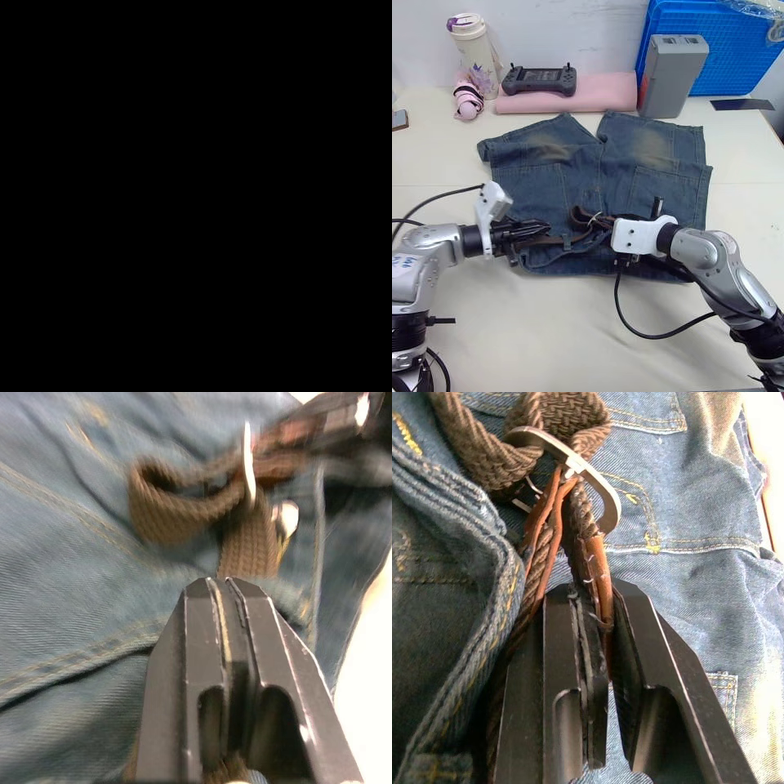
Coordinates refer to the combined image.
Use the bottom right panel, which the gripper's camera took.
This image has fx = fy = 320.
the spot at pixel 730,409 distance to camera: 10 inches
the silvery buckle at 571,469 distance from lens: 3 inches
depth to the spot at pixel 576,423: 4 inches
